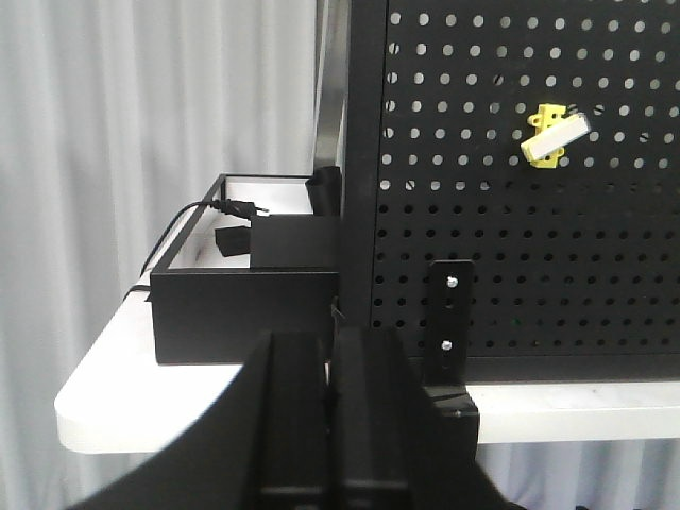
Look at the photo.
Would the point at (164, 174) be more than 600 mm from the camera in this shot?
yes
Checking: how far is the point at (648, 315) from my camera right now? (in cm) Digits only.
36.5
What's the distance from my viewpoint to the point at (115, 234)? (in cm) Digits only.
110.8
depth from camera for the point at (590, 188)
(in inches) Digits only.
13.2
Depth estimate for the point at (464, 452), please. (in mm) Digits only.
74
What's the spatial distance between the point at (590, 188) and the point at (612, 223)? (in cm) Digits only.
3.0
